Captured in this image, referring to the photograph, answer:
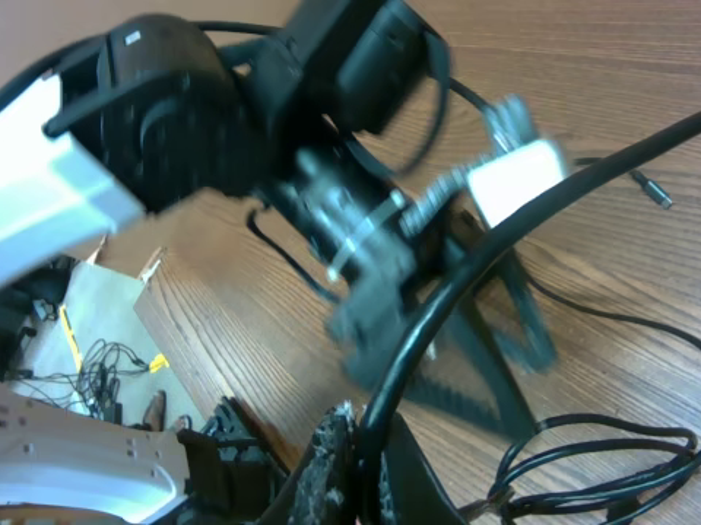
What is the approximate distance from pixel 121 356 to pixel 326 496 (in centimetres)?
296.9

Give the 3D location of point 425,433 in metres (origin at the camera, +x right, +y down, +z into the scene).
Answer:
(0.077, 0.173, 0.474)

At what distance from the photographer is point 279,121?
0.702ft

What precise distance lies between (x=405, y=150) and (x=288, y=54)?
433 mm

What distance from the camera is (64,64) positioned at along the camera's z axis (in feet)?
0.69

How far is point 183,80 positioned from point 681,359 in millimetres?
395

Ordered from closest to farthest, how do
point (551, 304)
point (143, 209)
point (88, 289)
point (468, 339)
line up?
1. point (468, 339)
2. point (143, 209)
3. point (551, 304)
4. point (88, 289)

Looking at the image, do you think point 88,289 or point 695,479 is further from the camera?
point 88,289

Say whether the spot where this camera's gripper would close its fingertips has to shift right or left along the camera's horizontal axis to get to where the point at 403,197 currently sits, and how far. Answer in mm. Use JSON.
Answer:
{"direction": "right", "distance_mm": 22}

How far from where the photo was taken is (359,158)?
244 millimetres

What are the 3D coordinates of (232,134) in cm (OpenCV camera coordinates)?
(-4.8, -5.3, 19.9)

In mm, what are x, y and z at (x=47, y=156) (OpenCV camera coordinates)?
(-114, -40, 183)

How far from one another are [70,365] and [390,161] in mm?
3118

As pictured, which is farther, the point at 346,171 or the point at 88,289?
the point at 88,289

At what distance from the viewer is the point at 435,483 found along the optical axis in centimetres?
6.5

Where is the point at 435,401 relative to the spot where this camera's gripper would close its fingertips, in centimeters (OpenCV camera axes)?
(3.4, 2.8, 11.7)

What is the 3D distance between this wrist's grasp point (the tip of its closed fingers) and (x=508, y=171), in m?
0.14

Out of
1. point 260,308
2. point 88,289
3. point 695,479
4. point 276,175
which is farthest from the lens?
point 88,289

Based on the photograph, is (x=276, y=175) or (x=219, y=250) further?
(x=219, y=250)

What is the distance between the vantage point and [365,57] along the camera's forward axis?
8.31 inches

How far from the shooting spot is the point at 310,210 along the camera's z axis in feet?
0.78

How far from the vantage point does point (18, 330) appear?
344.3 centimetres

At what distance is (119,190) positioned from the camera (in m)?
0.20

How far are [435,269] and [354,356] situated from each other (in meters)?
0.06

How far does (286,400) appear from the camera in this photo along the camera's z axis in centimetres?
61.3

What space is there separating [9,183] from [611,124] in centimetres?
49.0

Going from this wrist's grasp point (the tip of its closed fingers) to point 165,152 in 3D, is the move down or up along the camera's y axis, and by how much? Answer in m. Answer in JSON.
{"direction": "up", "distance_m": 0.079}
